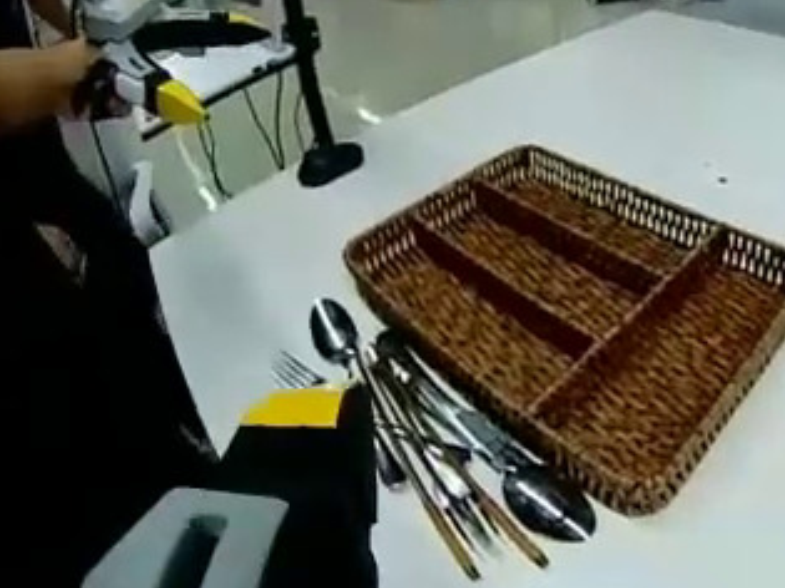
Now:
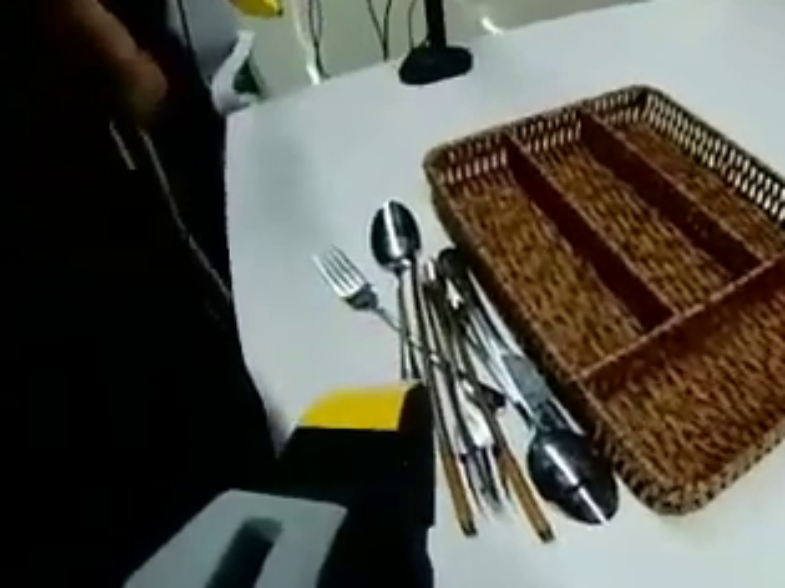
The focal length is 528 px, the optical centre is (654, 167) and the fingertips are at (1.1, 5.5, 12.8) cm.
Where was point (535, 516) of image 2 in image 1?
[527, 547]
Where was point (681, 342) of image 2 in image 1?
[610, 364]
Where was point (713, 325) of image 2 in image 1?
[635, 343]
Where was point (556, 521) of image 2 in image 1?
[547, 547]
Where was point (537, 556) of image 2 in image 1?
[537, 584]
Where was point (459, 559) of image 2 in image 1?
out of view
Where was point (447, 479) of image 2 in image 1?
[439, 534]
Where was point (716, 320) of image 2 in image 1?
[635, 338]
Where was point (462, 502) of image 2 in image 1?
[459, 550]
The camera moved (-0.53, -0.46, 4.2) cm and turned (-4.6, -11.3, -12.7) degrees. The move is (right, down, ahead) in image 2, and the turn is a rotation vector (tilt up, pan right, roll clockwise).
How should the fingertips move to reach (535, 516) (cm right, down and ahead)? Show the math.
In image 1: (527, 547)
Lens distortion: too large to triangulate
Depth by eye ≈ 24.6 cm
Right of the camera ≈ -6.8 cm
Down from the camera ≈ 19.9 cm
From the fingertips = (right, down, depth) − fingertips = (-6.8, 19.9, 24.6) − (1.1, 5.5, 12.8) = (-7.9, 14.4, 11.8) cm
Between the fingers? no
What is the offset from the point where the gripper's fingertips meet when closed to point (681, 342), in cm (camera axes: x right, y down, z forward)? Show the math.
In image 1: (610, 364)
Lens distortion: too large to triangulate
Depth by eye ≈ 34.4 cm
Right of the camera ≈ 1.8 cm
Down from the camera ≈ 11.9 cm
From the fingertips = (right, down, depth) − fingertips = (1.8, 11.9, 34.4) − (1.1, 5.5, 12.8) = (0.7, 6.4, 21.6) cm
Between the fingers? no
